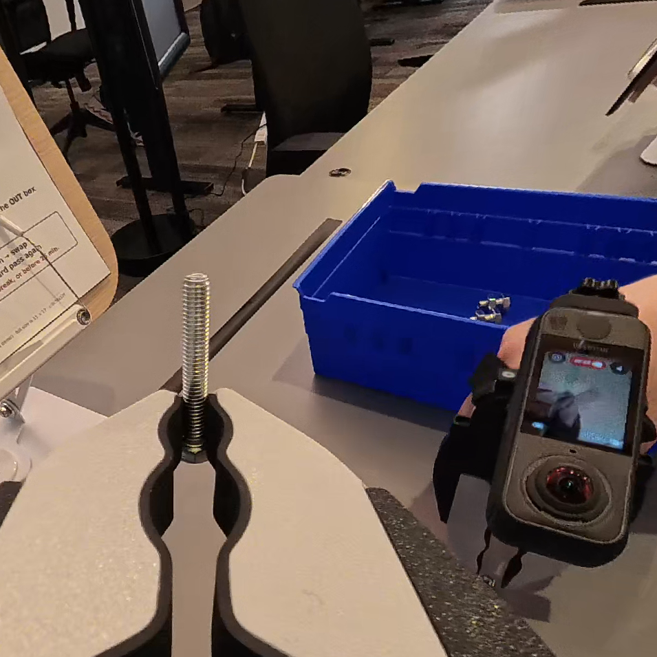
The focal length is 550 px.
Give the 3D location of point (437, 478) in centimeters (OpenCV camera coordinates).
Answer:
(5.8, 8.9, 32.8)

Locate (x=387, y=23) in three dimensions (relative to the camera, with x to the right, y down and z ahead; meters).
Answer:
(0.312, -2.187, 4.874)

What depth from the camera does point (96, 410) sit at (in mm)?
509

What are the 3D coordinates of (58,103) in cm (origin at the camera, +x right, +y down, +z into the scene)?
(-207.1, -164.6, 416.7)

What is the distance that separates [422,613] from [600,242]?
0.567m

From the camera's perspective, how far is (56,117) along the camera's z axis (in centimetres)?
391.3

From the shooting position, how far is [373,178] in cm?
98.5

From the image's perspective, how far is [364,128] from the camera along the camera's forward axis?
1176 millimetres

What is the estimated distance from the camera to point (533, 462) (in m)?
0.230

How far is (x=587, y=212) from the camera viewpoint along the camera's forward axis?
58.3cm

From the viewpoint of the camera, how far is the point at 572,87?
1.218m

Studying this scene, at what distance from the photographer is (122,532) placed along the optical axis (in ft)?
0.249

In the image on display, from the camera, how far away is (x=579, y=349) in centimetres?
26.6
